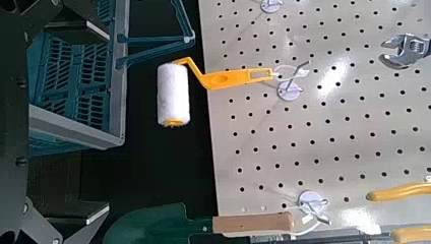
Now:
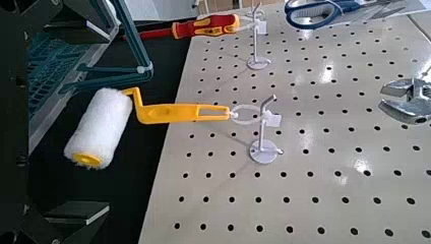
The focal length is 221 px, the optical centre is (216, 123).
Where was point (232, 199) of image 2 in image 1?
[271, 129]
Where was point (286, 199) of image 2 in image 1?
[308, 123]
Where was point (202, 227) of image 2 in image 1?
[255, 149]
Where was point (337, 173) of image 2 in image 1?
[342, 100]
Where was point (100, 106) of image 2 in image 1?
[171, 81]
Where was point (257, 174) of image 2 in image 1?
[286, 108]
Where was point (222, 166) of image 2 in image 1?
[259, 106]
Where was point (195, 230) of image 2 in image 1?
[251, 152]
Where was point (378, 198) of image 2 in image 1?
[368, 114]
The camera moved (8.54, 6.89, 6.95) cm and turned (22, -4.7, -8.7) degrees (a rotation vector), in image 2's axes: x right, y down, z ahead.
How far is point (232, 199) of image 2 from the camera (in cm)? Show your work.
Same point in image 1: (271, 129)
Lens distortion: small
Corrected for the turn = (271, 129) rotated by (-22, 4.7, 8.7) degrees = (289, 232)
Shift in x = 289 - 232 = 57 px
Pixels from centre = 289 - 216 = 73 px
Depth = (focal length * move right - pixels from centre * move ahead) / shift = (221 * 8.54 - 73 * 6.95) / 57 = (1887.34 - 507.35) / 57 = 1379.99 / 57 = 24.2 cm
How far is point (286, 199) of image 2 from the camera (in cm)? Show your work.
Same point in image 1: (308, 123)
Lens distortion: small
Corrected for the turn = (308, 123) rotated by (-22, 4.7, 8.7) degrees = (332, 232)
Shift in x = 332 - 286 = 46 px
Pixels from centre = 332 - 216 = 116 px
Depth = (focal length * move right - pixels from centre * move ahead) / shift = (221 * 8.54 - 116 * 6.95) / 46 = (1887.34 - 806.2) / 46 = 1081.14 / 46 = 23.5 cm
